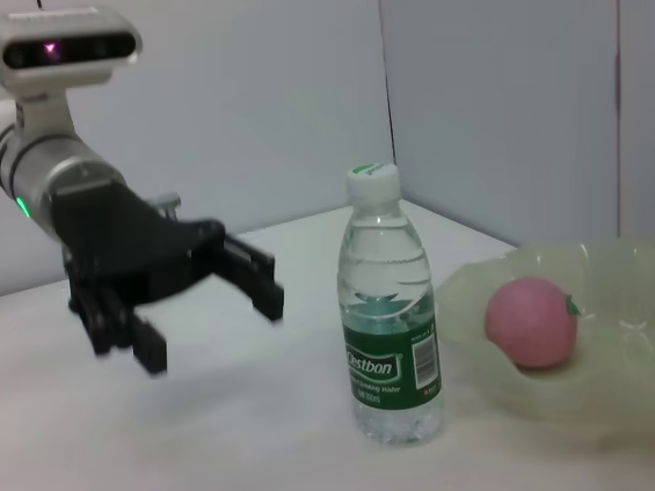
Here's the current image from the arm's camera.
Prompt: Guess the length of the bottle. Reply in plain English.
Response: Around 182 mm, longest side.

Prompt: open gripper how much for the white cap? Reply in plain English.
Response: It's about 31 mm across.

